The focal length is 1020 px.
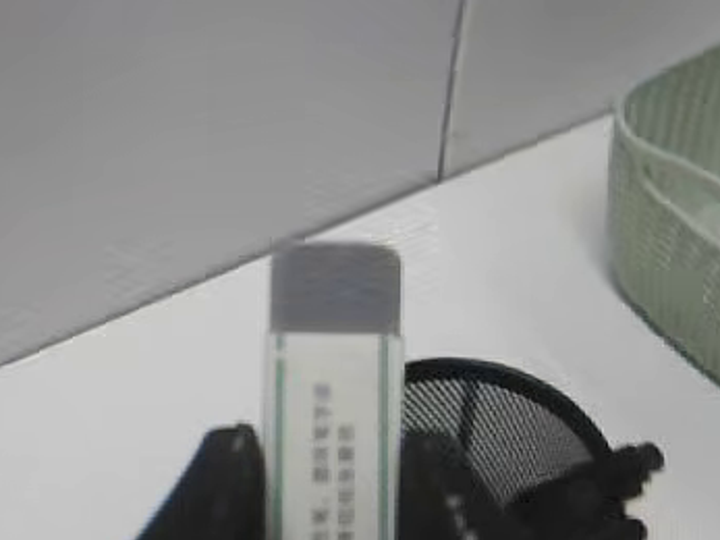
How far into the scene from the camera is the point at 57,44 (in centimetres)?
33.7

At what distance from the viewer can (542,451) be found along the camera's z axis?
0.290 meters

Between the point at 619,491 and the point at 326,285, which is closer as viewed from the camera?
the point at 326,285

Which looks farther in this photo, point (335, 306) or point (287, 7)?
point (287, 7)

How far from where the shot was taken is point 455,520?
9.6 cm

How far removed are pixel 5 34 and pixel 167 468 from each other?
16.8cm

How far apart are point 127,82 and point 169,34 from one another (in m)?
0.023

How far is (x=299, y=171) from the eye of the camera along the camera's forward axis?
0.447 metres

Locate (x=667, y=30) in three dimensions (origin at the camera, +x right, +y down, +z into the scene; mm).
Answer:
(158, -124, 535)

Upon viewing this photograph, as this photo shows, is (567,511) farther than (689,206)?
No

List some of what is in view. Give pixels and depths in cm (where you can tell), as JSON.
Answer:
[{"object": "black mesh pen holder", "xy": [511, 414]}, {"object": "eraser", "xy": [337, 499], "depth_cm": 10.7}]

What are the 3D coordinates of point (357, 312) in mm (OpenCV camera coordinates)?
(0, 5, 111)

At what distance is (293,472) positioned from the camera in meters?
0.107

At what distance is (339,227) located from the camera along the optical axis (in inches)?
19.14

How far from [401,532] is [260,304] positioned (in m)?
0.342

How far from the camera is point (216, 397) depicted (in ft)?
1.343

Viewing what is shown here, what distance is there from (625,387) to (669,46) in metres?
0.215

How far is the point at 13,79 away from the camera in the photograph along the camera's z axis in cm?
33.7
